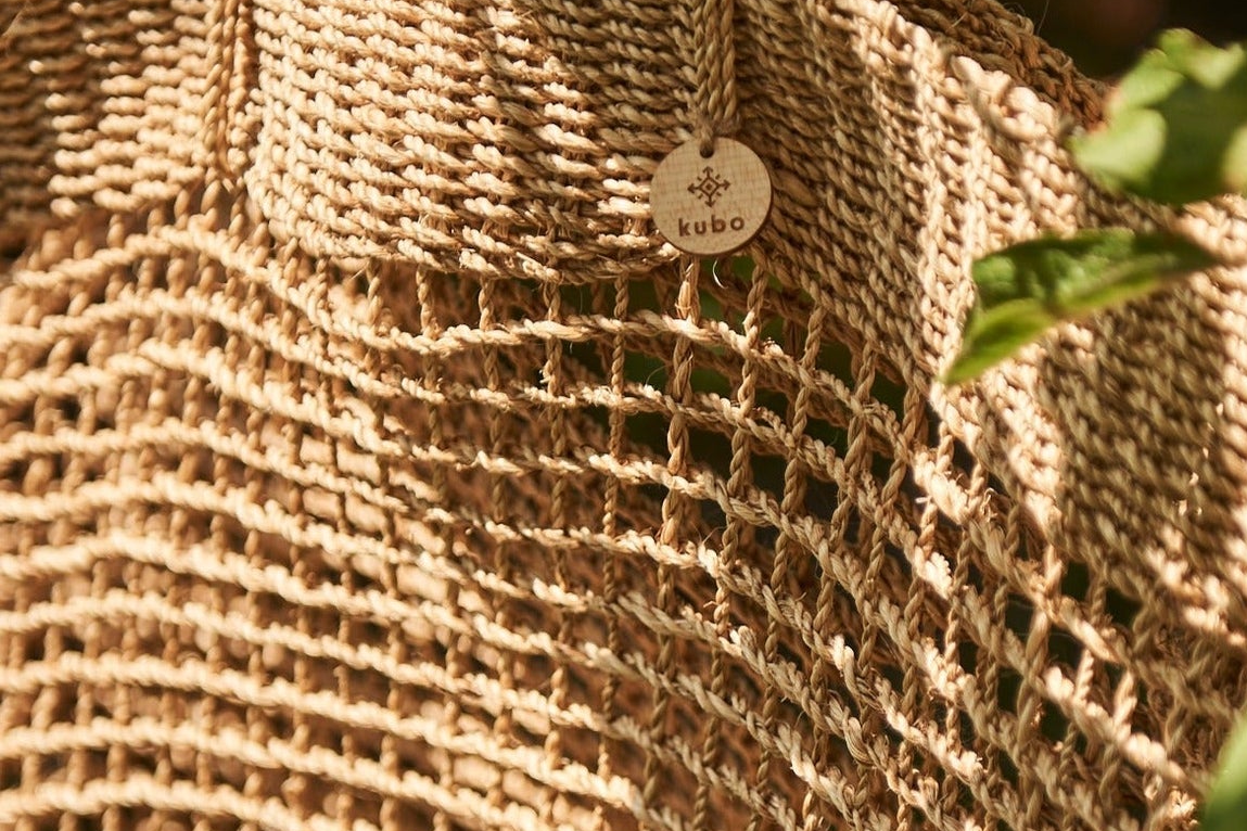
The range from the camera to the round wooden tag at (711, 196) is 0.633 m.
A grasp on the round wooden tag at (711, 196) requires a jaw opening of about 0.031 m.
